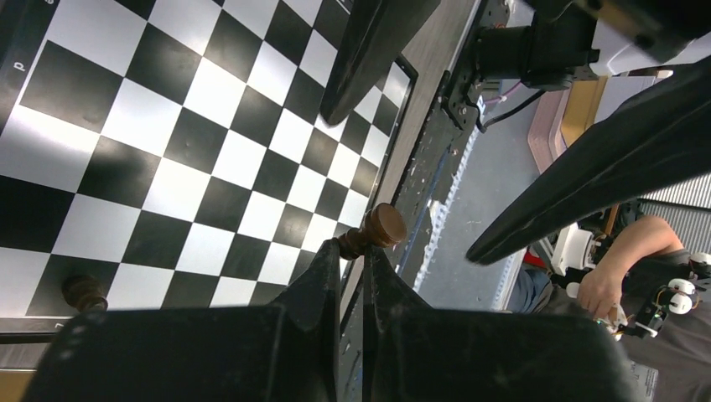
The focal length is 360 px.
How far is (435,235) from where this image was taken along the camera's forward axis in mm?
507

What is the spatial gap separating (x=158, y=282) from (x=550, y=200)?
216 millimetres

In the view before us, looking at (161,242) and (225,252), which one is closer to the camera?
(161,242)

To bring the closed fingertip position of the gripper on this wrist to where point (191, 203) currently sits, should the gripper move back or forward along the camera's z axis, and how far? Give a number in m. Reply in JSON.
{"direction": "forward", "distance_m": 0.075}

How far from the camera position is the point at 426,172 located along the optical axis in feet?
1.507

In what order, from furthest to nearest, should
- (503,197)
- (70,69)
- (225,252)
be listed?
(503,197), (225,252), (70,69)

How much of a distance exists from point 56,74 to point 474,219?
55.7 cm

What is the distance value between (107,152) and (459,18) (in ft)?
1.364

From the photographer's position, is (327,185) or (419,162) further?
(419,162)

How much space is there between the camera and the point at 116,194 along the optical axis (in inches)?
7.57

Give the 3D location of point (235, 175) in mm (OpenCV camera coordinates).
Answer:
(-81, -18, 243)

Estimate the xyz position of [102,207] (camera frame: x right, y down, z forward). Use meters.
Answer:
(-0.133, 0.003, 0.189)

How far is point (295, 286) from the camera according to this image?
9.3cm

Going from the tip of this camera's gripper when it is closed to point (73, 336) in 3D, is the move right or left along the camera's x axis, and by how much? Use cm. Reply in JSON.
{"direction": "left", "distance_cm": 2.2}

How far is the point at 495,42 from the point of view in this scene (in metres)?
0.448

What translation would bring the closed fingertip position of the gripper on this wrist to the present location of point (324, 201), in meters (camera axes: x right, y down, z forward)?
(-0.023, -0.019, 0.162)

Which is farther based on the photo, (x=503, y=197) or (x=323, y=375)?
(x=503, y=197)

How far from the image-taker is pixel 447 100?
44.9 cm

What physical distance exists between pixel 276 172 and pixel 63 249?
13.2cm

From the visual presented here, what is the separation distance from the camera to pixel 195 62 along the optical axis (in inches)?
8.22

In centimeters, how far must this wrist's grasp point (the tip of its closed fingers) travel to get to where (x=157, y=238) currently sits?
13.1

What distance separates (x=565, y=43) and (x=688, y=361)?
3.328ft

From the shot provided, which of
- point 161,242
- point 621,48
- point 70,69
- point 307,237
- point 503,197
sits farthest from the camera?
point 503,197

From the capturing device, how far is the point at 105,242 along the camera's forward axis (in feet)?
0.634

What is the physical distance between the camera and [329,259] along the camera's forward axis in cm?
11.7

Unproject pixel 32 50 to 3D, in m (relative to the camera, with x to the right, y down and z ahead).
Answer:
(-0.141, -0.066, 0.157)

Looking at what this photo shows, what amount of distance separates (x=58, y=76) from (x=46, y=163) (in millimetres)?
41
